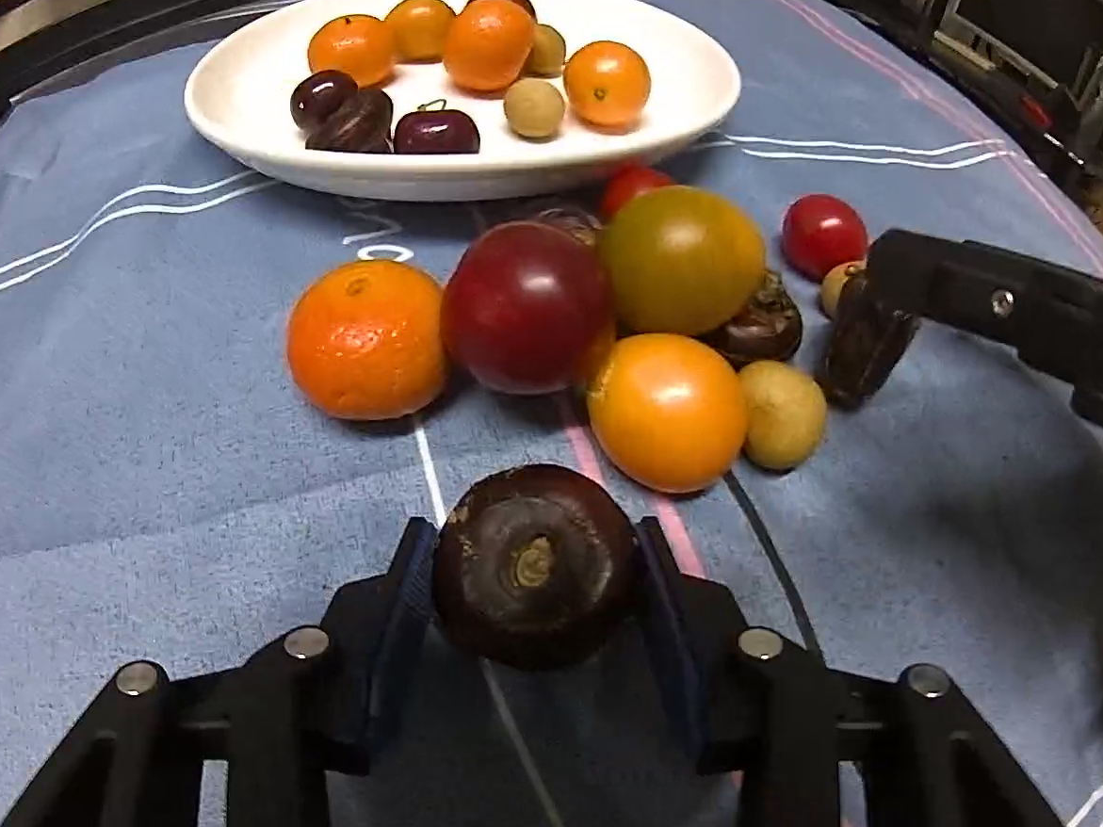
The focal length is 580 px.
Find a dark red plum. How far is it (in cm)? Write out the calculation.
Position in the image: (528, 306)
Endpoints: (478, 380), (573, 235)
Size in pixels = sqrt((573 - 478)^2 + (380 - 235)^2) = 173 px
Actual size ≈ 3.7 cm
Depth = focal length * actual size / size in pixels = 580 * 3.7 / 173 = 12.4 cm
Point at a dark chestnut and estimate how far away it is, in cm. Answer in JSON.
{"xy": [533, 566], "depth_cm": 10.6}
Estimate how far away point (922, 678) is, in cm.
6.3
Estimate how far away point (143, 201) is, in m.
0.193
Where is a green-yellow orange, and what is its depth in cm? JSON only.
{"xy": [681, 260], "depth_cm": 12.4}
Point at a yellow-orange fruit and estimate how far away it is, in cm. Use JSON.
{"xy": [666, 413], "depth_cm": 11.9}
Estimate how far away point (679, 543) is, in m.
0.129
